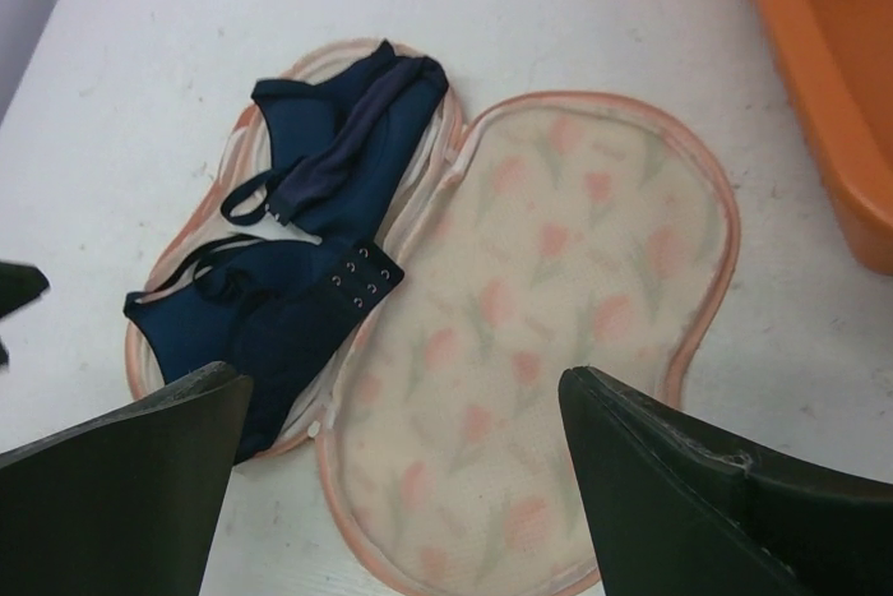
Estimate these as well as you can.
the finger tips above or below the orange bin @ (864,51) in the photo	below
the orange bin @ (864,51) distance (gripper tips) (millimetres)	337
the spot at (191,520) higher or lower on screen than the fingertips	lower
